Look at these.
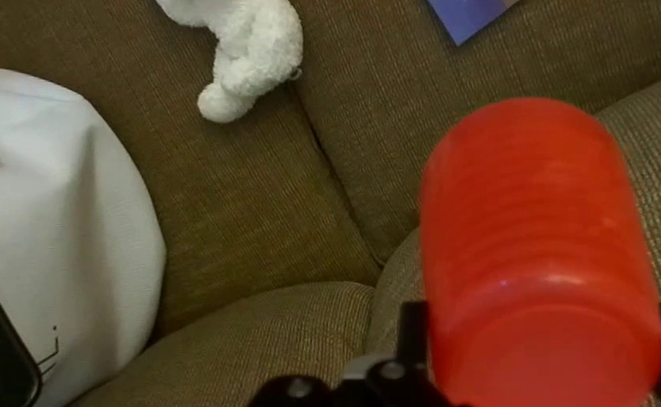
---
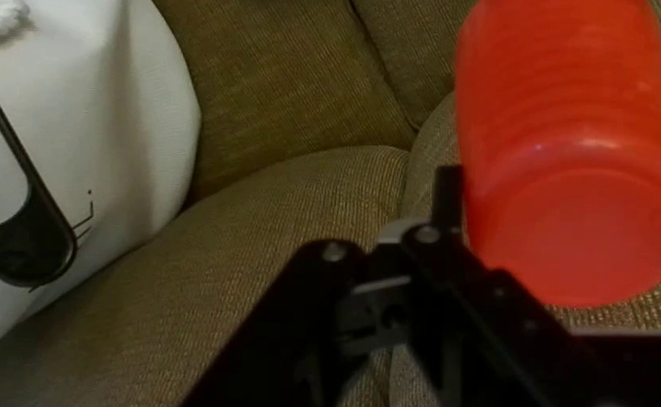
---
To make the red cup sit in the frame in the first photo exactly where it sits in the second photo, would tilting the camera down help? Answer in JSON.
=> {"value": "yes"}
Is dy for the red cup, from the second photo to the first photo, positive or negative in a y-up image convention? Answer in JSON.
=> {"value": "negative"}
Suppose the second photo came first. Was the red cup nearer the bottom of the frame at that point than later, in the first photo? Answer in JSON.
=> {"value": "no"}
